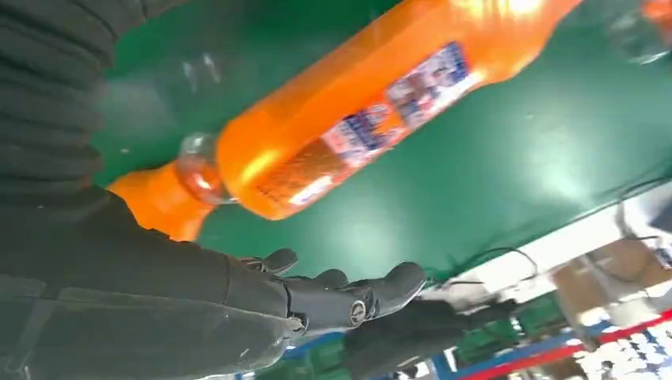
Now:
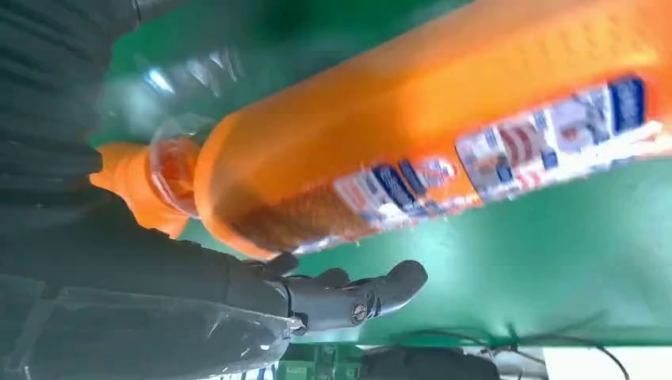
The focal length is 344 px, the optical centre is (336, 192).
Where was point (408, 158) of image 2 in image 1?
[364, 109]
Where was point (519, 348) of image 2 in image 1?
[460, 276]
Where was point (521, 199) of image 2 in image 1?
[428, 140]
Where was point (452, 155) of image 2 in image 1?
[384, 100]
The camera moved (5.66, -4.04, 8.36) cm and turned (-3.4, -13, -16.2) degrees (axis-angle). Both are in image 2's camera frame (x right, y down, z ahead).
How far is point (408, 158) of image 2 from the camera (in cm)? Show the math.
In image 1: (364, 109)
Lens distortion: small
Corrected for the turn = (364, 109) rotated by (3.4, 13, 16.2) degrees = (473, 106)
Shift in x = 473 - 408 = 65 px
Pixels from centre = 473 - 336 = 137 px
Depth = (focal length · move right - pixels from centre · move ahead) / shift = (344 · 5.66 - 137 · 8.36) / 65 = (1947.04 - 1145.32) / 65 = 801.72 / 65 = 12.3 cm
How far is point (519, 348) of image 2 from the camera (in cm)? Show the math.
In image 1: (460, 276)
Lens distortion: small
Corrected for the turn = (460, 276) rotated by (3.4, 13, 16.2) degrees = (524, 308)
Shift in y = 308 - 348 = -40 px
Pixels from centre = 308 - 192 = 116 px
Depth = (focal length · move down - pixels from centre · move ahead) / shift = (344 · (-4.04) - 116 · 8.36) / (-40) = (-1389.76 - 969.76) / (-40) = -2359.52 / (-40) = 59.0 cm
